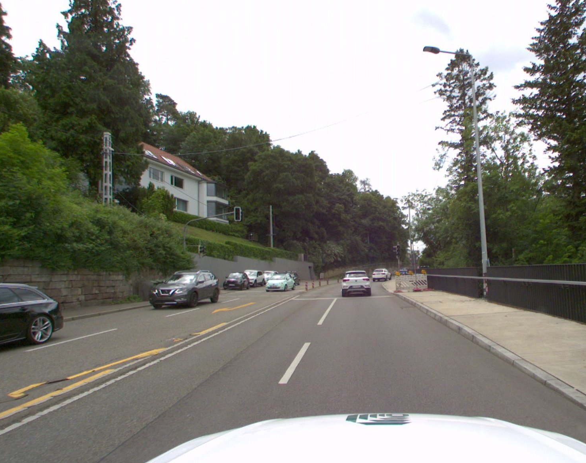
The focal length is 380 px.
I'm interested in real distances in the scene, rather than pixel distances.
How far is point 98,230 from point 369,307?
1335cm

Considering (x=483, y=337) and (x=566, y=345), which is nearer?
(x=566, y=345)

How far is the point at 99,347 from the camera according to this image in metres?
9.38

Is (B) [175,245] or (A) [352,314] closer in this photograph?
(A) [352,314]

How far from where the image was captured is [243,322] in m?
12.7

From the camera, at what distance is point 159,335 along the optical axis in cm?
1065

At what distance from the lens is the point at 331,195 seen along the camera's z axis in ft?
255

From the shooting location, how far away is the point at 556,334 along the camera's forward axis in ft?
20.9

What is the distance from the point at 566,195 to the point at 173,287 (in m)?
24.7

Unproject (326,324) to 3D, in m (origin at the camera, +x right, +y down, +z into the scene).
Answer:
(1.01, 2.65, 10.88)

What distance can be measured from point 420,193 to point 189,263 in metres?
26.0

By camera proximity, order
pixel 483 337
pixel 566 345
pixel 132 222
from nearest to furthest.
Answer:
pixel 566 345 < pixel 483 337 < pixel 132 222

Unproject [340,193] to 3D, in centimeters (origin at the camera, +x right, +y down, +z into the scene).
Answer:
(1011, -757, 7854)

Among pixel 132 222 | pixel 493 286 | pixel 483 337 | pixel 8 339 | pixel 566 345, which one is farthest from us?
pixel 132 222

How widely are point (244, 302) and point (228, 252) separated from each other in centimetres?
2186

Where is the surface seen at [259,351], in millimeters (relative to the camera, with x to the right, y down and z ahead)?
(-607, 2323, 7650)

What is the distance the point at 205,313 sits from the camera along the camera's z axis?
16.1 metres

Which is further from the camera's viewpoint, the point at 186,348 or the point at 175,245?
the point at 175,245

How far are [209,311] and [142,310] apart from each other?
11.5 ft

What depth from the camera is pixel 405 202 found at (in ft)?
144

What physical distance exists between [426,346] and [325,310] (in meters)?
8.18

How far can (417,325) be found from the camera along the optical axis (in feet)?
32.1

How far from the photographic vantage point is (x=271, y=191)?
2505 inches
